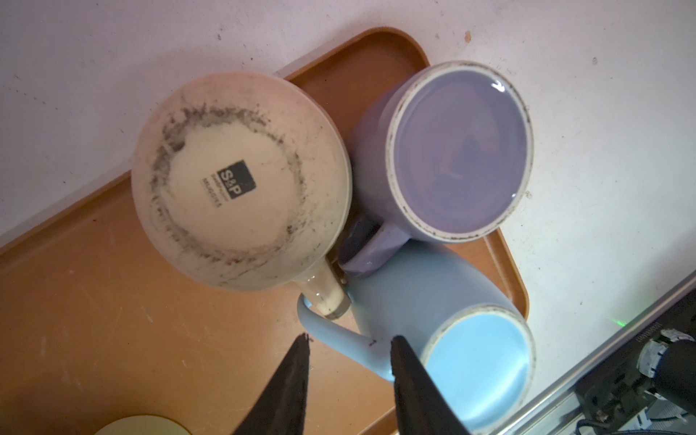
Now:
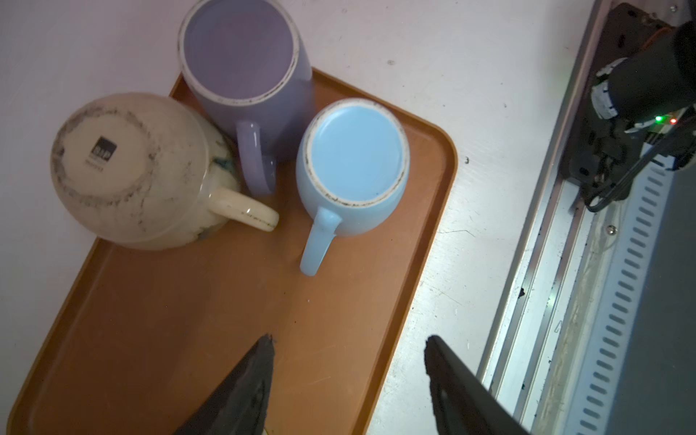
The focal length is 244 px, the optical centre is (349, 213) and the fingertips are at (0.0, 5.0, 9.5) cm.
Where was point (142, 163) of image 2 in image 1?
[274, 231]
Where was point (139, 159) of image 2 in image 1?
[274, 223]
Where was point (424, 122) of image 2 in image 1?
[517, 276]
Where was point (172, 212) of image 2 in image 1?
[263, 286]
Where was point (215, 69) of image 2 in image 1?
[414, 159]
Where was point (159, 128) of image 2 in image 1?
[317, 195]
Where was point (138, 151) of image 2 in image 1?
[279, 212]
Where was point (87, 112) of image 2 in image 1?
[243, 114]
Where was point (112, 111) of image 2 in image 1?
[276, 138]
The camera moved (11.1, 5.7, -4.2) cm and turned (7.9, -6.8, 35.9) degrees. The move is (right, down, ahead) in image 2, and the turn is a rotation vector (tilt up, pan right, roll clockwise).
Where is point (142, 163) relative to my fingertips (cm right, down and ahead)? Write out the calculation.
In image 1: (274, 231)
Lens distortion: small
With the camera's turn undone = (274, 231) rotated by (-7.9, 6.8, -35.9) degrees = (336, 295)
Parallax in x = 336 − 142 = 194 px
Pixels from centre = 336 − 349 = -13 px
Depth = (focal length × move right − pixels from centre × move ahead) / parallax = (244 × 11.1 − (-13) × (-4.2)) / 194 = (2708.4 − 54.6) / 194 = 2653.8 / 194 = 13.7 cm
Right of the camera ≈ -11.7 cm
Down from the camera ≈ -2.6 cm
From the fingertips = (right, down, depth) − fingertips = (-11.7, -2.6, 13.7) − (0.0, 5.0, 9.5) = (-11.7, -7.6, 4.2) cm
Is that point where the fingertips would close? no
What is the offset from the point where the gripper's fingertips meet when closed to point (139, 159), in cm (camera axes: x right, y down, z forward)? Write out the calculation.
In image 1: (274, 223)
Lens distortion: small
With the camera's turn undone = (274, 223) rotated by (-7.9, 6.8, -35.9) degrees = (332, 288)
Parallax in x = 332 − 139 = 193 px
Pixels from centre = 332 − 349 = -17 px
Depth = (focal length × move right − pixels from centre × move ahead) / parallax = (244 × 11.1 − (-17) × (-4.2)) / 193 = (2708.4 − 71.4) / 193 = 2637 / 193 = 13.7 cm
Right of the camera = (x − centre x) × depth / focal length = (139 − 349) × 13.7 / 244 = -11.8 cm
Down from the camera = (y − centre y) × depth / focal length = (159 − 213) × 13.7 / 244 = -3.0 cm
From the fingertips = (right, down, depth) − fingertips = (-11.8, -3.0, 13.7) − (0.0, 5.0, 9.5) = (-11.8, -8.0, 4.2) cm
Is that point where the fingertips would close? no
